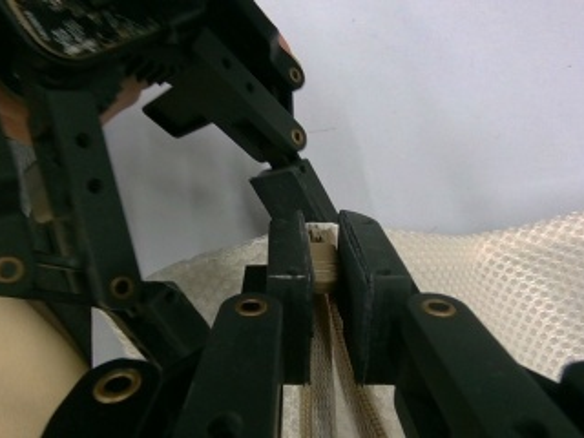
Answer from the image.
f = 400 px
From the viewpoint of this photo, pixel (x=229, y=42) is 13 cm away.
Pixel (x=365, y=161) has a depth from the camera of 20 cm.
Between pixel (x=418, y=152) and pixel (x=245, y=46), the one lying at greater depth is pixel (x=418, y=152).
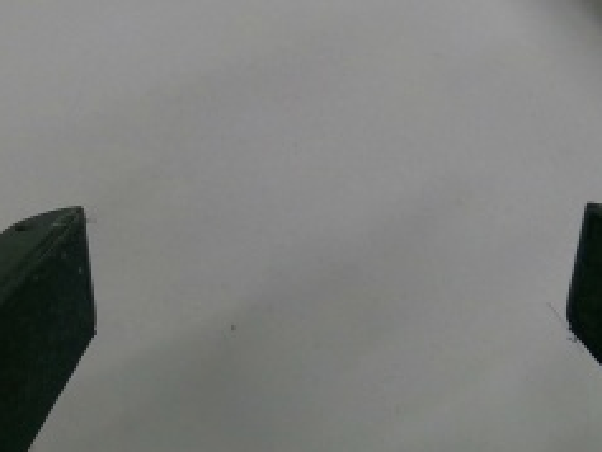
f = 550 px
From the viewpoint of this photo, pixel (x=555, y=105) is 17 cm away.
Pixel (x=100, y=186) has a depth from the camera of 16 cm.
Between pixel (x=334, y=290) and pixel (x=207, y=39), the one lying at greater depth is pixel (x=207, y=39).
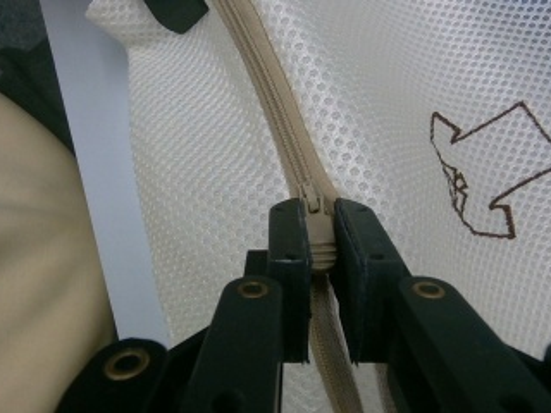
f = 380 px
From the viewpoint of this photo, pixel (x=317, y=203) is 10 cm away.
Pixel (x=474, y=374) has a depth from the camera of 5 cm.
Between pixel (x=334, y=315) and pixel (x=231, y=19), the one lying at greater depth is pixel (x=231, y=19).
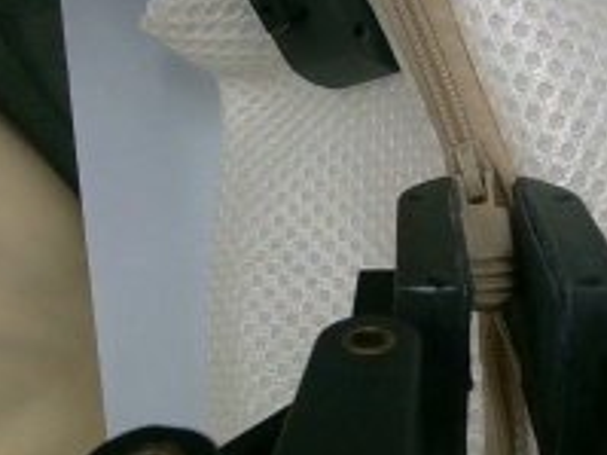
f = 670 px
From the viewpoint of this photo, pixel (x=178, y=386) is 18 cm away.
Pixel (x=404, y=374) has a depth from the camera of 6 cm.
Between pixel (x=285, y=129) and pixel (x=480, y=145), the one lying at greater depth is pixel (x=285, y=129).
